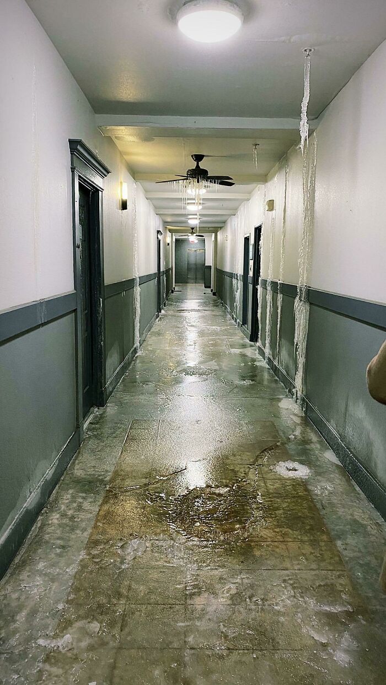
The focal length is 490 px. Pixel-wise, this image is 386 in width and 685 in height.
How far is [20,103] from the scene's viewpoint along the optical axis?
210 cm

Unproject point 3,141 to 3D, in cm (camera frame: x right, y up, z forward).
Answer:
(-75, 79, 191)

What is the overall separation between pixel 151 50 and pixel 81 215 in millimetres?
1367

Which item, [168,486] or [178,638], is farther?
[168,486]

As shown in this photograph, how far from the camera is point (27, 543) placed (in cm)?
214

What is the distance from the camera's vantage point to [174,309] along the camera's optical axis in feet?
40.4

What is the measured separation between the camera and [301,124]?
11.1 feet

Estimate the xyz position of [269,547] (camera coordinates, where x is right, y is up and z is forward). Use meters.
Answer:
(0.33, -0.89, 2.12)

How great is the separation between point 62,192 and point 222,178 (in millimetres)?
2856

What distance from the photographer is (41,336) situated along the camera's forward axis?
8.00 feet

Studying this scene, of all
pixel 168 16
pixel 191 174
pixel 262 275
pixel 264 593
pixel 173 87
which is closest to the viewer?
pixel 264 593

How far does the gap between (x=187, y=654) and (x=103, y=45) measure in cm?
280

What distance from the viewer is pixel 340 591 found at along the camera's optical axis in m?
1.85

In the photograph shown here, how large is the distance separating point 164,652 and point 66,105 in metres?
2.82

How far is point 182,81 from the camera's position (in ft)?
10.0

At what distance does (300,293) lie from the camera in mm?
4262

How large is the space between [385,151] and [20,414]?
2.17 meters

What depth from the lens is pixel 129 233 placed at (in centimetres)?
582

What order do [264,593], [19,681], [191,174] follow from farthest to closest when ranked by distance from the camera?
[191,174] → [264,593] → [19,681]

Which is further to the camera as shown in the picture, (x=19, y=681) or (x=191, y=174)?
(x=191, y=174)

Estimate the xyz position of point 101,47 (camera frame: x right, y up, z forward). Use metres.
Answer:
(-0.49, 1.58, 2.60)

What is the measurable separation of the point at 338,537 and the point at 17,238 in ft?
6.39
